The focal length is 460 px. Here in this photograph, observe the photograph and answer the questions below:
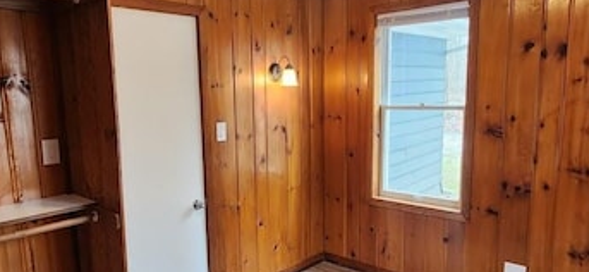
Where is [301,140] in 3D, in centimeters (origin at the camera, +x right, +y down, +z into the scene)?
(5, 4, 368)

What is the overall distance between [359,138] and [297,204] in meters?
0.71

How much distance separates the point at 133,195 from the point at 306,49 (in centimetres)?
178

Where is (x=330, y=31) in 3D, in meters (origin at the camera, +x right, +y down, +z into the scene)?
(0.27, -0.81, 3.70)

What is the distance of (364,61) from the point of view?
139 inches

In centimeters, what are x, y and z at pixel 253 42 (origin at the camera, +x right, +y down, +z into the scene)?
(-29, -64, 322)

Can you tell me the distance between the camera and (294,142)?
11.9 feet

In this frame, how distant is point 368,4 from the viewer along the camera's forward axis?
11.4ft

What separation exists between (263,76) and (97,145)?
4.85 feet

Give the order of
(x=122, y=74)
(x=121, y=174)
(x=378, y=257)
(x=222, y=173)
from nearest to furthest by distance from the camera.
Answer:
(x=121, y=174) < (x=122, y=74) < (x=222, y=173) < (x=378, y=257)

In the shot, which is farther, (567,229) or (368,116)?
(368,116)

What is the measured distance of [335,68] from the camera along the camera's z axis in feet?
12.1

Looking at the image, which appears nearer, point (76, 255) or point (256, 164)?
point (76, 255)

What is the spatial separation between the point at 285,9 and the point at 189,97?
1106 mm

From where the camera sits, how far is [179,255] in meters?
2.84

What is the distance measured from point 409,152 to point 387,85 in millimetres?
526

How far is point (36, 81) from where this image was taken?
85.2 inches

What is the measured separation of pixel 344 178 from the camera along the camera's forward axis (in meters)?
3.76

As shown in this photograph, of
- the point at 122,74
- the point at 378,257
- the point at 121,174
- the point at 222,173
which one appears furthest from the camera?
the point at 378,257

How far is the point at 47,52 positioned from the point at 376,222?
8.33 ft

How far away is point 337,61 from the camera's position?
3.68 metres

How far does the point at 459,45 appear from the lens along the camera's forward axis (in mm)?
3124

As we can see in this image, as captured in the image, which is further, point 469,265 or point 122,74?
point 469,265
